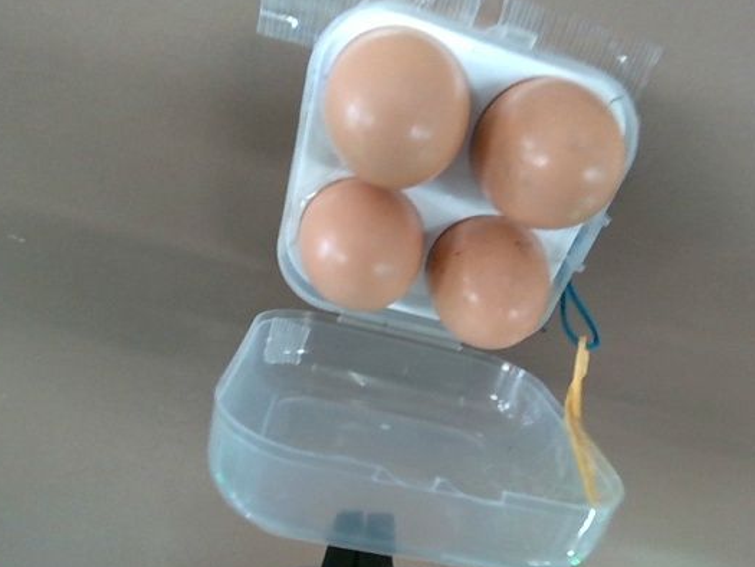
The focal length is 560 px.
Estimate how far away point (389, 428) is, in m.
0.215
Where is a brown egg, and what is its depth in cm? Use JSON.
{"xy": [397, 107], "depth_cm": 14.9}
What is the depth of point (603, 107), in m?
0.157
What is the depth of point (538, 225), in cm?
16.5
